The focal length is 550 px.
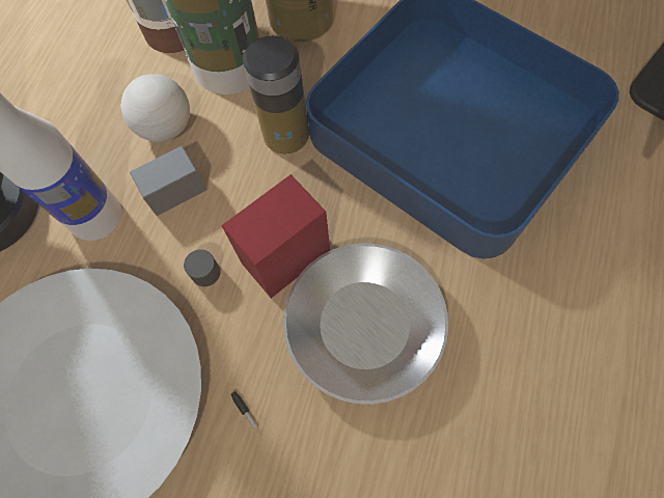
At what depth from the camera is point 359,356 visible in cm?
53.4

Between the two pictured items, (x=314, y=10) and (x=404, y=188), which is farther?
(x=314, y=10)

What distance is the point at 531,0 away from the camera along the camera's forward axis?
2.303 ft

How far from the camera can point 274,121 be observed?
1.862 feet

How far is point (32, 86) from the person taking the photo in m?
0.68

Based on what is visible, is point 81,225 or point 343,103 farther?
point 343,103

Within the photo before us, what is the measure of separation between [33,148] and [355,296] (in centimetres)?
31.8

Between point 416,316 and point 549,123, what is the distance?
279 mm

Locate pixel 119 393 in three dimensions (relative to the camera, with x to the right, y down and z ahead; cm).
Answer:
(-20.4, 13.9, 52.8)

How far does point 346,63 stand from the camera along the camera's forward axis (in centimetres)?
61.9

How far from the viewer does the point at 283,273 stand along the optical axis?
534 millimetres

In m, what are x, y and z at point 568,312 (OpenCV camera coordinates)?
(0.234, 0.063, 0.547)

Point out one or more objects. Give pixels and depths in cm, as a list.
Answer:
- plate [93,387]: 53.1 cm
- plug [243,408]: 51.5 cm
- box [279,234]: 48.4 cm
- can [277,92]: 52.5 cm

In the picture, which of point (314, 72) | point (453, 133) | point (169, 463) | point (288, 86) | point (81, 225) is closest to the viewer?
point (169, 463)

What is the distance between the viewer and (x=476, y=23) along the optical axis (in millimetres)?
653

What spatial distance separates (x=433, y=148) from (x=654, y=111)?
255 millimetres

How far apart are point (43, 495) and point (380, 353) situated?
0.33 meters

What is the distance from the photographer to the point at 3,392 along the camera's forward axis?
1.744 ft
